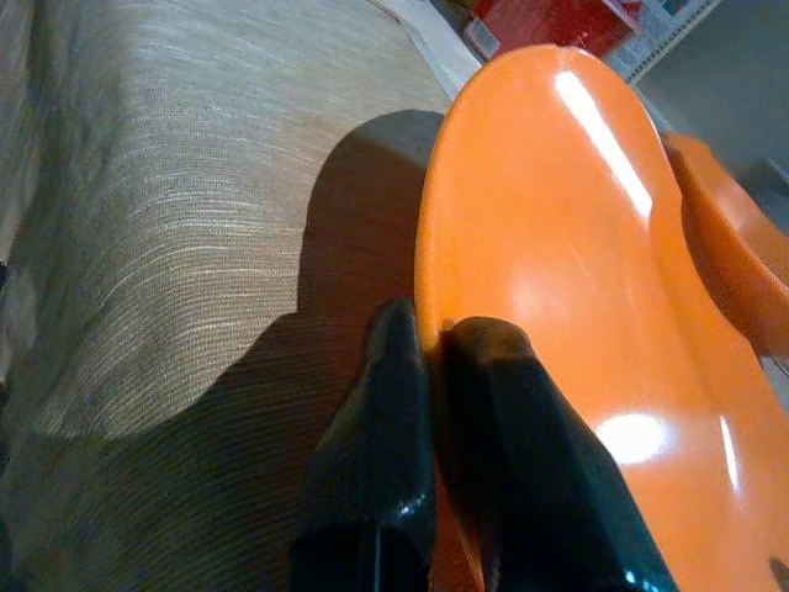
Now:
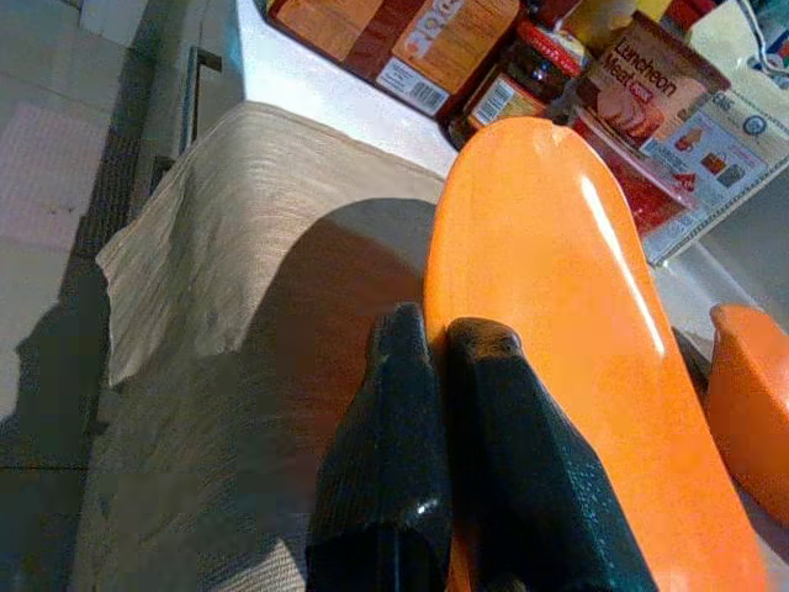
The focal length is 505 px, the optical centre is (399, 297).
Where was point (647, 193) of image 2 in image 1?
[593, 12]
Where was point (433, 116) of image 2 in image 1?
out of view
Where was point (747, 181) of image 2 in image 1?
[695, 5]
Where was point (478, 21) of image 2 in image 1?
out of view
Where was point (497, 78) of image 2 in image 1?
out of view
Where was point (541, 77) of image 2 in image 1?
out of view
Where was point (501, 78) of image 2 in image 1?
out of view
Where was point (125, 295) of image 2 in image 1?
out of view
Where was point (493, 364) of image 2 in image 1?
on the gripper
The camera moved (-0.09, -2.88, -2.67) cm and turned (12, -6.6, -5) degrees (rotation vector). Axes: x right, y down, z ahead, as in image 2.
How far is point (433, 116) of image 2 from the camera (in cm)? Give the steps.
Match in image 1: out of view, so can't triangulate
Estimated depth ≈ 44.1 cm
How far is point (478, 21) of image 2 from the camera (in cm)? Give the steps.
Match in image 1: out of view, so can't triangulate
Estimated depth ≈ 38.6 cm
